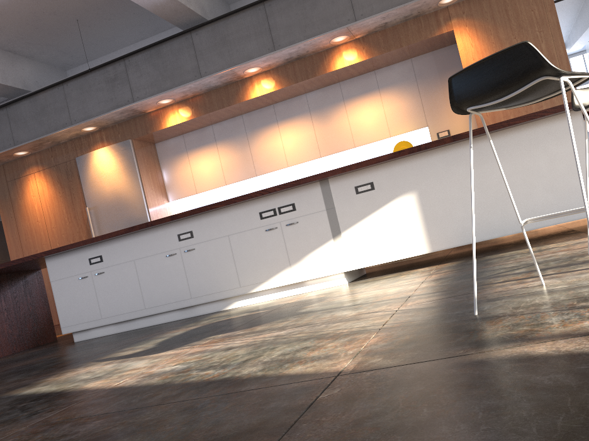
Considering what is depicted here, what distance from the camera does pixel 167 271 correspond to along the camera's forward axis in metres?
5.29

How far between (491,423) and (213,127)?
24.6 ft

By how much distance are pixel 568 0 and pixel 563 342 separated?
38.5 feet

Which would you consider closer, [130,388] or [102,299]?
[130,388]

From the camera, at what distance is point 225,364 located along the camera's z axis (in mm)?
2132

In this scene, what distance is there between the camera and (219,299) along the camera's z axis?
16.8 feet

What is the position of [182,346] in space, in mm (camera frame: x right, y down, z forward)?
(-620, 698, 3087)

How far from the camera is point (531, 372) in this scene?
112 cm

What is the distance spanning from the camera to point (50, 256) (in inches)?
226

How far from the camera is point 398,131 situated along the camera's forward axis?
717cm

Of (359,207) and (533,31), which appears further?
(533,31)

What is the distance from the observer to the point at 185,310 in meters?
5.31

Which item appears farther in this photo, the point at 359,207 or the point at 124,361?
the point at 359,207

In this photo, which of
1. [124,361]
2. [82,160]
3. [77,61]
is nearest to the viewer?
[124,361]

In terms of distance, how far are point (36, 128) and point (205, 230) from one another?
158 inches

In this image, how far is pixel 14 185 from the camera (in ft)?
28.2

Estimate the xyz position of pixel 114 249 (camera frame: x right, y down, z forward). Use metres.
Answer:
(-1.75, 0.28, 5.48)

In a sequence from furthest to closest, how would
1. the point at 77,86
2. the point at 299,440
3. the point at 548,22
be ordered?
the point at 77,86
the point at 548,22
the point at 299,440

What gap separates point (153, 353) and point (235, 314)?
134 cm

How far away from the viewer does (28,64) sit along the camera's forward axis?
817cm

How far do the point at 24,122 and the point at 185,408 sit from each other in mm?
7411

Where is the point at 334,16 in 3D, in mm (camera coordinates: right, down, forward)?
(452, -2306, 6361)

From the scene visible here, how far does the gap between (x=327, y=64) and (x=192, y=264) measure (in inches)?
126
